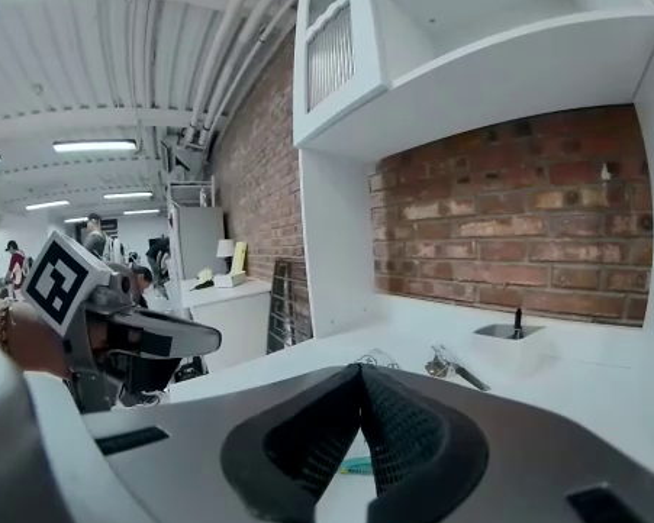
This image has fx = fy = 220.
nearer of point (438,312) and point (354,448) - point (354,448)
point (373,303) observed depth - 27 in
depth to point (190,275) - 94 in
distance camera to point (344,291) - 25 in
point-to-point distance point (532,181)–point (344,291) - 22 in
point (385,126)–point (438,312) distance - 18 in
